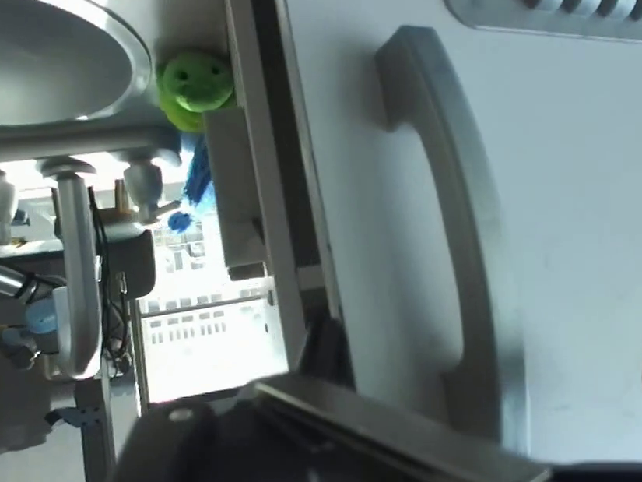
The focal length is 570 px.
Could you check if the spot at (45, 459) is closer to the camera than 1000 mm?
no
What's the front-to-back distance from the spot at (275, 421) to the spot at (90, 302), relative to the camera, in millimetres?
267 mm.
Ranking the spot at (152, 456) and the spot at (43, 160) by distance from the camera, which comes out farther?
The spot at (43, 160), I'd say.
